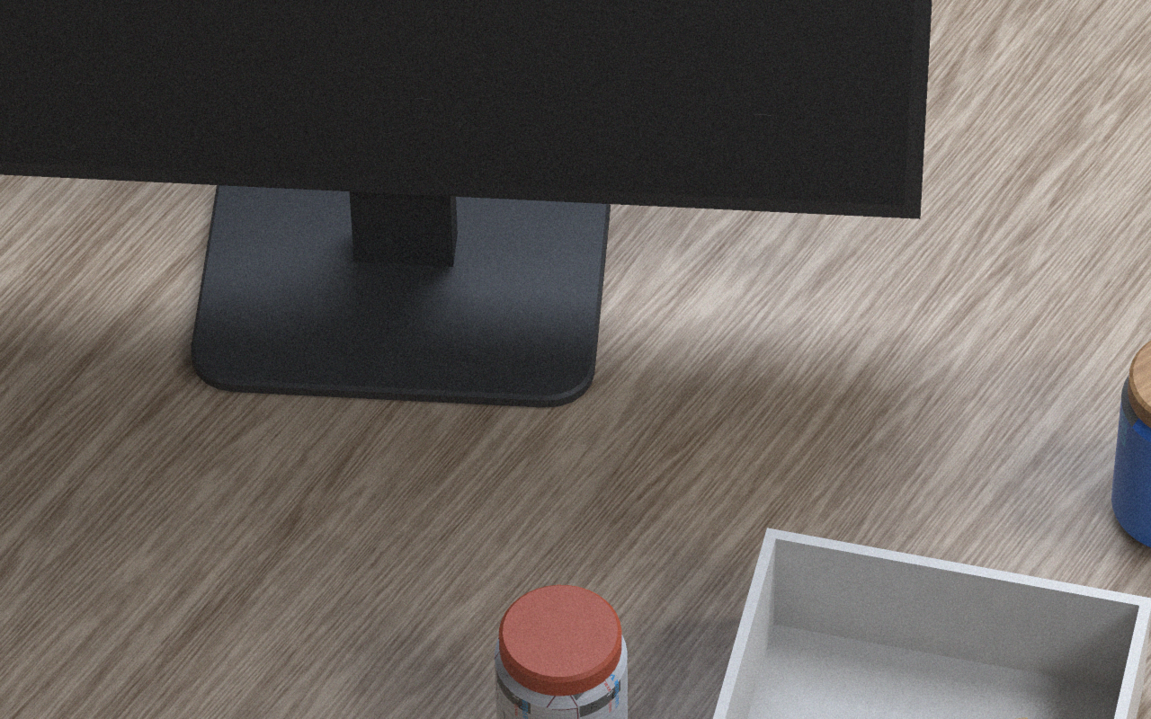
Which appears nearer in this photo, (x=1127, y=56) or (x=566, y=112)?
(x=566, y=112)

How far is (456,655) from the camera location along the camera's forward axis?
2.84 m

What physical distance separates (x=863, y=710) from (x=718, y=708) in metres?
0.12

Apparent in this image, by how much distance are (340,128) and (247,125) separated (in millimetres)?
50

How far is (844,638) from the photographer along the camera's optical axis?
9.316 feet

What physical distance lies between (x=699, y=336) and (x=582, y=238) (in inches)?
3.55

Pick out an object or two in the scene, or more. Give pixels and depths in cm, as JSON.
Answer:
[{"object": "jar", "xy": [561, 657], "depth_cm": 267.5}]

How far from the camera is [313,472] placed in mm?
2920

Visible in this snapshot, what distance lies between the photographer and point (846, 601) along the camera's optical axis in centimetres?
281.7

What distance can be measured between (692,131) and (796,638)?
275mm

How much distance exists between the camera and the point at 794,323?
298.3 cm

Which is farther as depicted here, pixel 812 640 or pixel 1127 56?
pixel 1127 56

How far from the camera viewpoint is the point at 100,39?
9.406 ft

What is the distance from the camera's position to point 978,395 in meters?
2.95

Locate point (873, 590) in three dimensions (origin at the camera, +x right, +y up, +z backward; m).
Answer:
(0.153, -0.119, -2.804)

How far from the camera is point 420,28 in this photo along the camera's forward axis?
9.323ft

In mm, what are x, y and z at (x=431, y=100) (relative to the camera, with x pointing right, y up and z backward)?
(-76, 137, -2883)
